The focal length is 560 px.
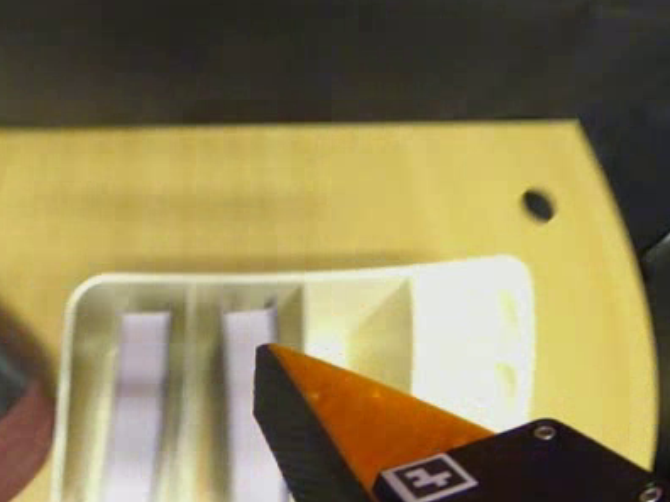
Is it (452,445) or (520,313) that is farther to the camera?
(520,313)

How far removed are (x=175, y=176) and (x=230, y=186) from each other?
0.067 m

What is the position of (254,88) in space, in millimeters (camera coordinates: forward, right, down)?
(515, -76, -182)

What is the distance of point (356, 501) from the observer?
3.72 inches

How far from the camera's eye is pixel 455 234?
0.674m

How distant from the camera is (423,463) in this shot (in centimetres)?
10.0

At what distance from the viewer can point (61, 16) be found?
1.161ft

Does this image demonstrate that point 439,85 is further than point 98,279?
Yes

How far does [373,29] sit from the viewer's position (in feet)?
1.455

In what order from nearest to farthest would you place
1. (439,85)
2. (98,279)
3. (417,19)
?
(98,279), (417,19), (439,85)

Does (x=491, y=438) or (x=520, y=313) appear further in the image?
(x=520, y=313)

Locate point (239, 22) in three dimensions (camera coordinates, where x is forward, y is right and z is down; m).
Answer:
(0.404, -0.069, -0.210)

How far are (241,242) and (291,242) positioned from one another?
57 millimetres

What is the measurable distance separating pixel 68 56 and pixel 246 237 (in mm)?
292

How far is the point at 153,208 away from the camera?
22.78 inches

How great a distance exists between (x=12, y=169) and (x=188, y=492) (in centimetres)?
46.1

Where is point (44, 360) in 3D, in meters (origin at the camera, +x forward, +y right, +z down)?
(0.477, -0.271, 0.136)

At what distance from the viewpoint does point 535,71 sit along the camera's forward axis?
55.8cm

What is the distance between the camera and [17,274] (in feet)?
1.645

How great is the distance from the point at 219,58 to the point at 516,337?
37.5 centimetres

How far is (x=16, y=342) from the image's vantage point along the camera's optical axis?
47.2 centimetres

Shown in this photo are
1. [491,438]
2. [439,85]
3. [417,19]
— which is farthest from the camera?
[439,85]

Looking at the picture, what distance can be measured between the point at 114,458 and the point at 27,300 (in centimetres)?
32.2
